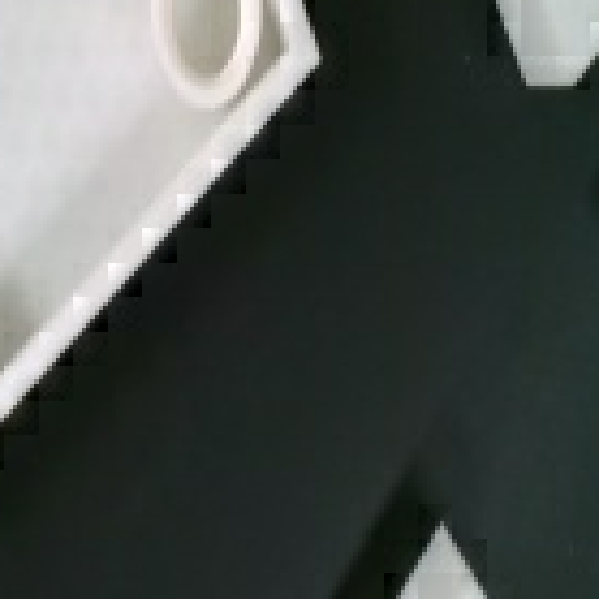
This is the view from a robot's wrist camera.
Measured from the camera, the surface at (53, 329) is 8.1 inches away.
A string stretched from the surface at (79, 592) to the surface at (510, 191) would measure 6.9 inches.
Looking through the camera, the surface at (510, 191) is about 10.0 inches away.
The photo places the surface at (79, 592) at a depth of 9.5 inches.
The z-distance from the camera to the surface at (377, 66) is 9.5 inches.
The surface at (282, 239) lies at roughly 9.5 inches from the camera.
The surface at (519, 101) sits 9.9 inches from the camera.
